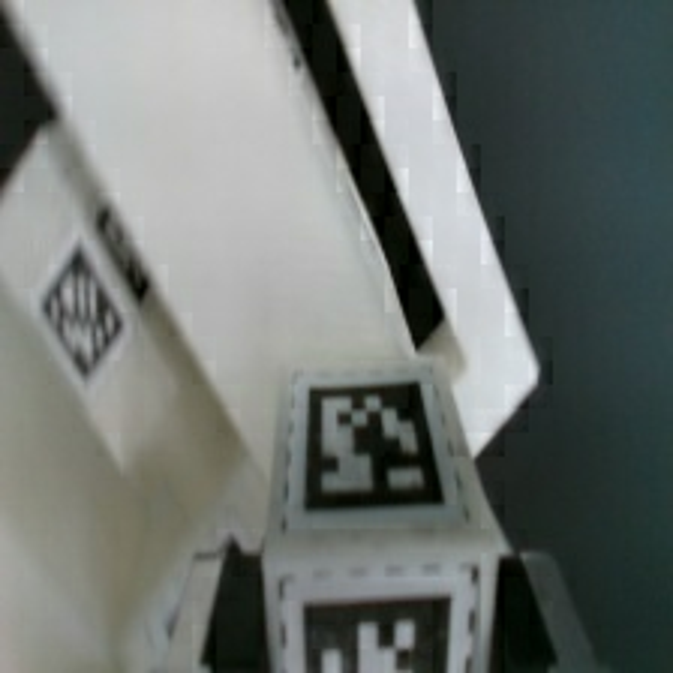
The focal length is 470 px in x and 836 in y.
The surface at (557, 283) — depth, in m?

approx. 0.197 meters

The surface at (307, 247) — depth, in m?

approx. 0.093 meters

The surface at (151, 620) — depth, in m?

approx. 0.104 meters

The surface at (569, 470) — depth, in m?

approx. 0.217 meters

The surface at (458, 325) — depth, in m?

approx. 0.164 meters

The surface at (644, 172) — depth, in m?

approx. 0.189 meters

